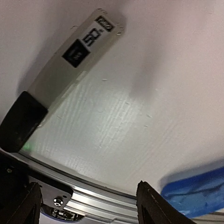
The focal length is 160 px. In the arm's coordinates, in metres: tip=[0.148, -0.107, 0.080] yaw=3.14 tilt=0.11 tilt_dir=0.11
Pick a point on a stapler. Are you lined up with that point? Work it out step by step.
Stapler: pixel (62, 70)
Spot straight below the gripper: (99, 121)
Gap right in the image ≈ -0.025 m
Gap up in the image ≈ 0.065 m
Image right, in the arm's axes = (cos(yaw), sin(yaw)) = (cos(3.14), sin(3.14)) = (-1.000, 0.002)
Image up, in the arm's axes = (-sin(yaw), cos(yaw)) = (-0.002, -1.000)
Move = gap right × image right + gap up × image up = -0.025 × (-1.000, 0.002) + 0.065 × (-0.002, -1.000) = (0.025, -0.065) m
New position = tip + move = (0.148, -0.107) + (0.025, -0.065) = (0.173, -0.172) m
Length of the move = √(0.025² + (-0.065)²) = 0.070 m
Lined up (within 0.02 m)? 0.070 ≥ 0.02, so no
